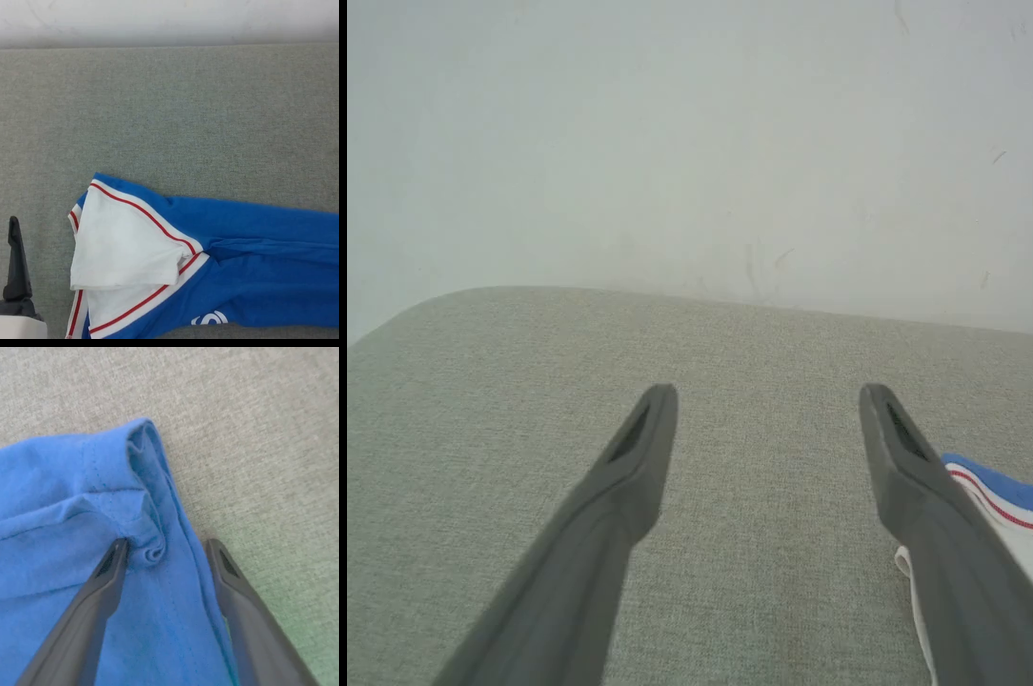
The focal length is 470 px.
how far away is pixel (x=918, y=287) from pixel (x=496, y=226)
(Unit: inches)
19.9

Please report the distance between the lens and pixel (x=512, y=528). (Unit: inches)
9.1

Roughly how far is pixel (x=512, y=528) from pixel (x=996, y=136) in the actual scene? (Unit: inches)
19.4

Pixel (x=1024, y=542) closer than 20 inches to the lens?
Yes.

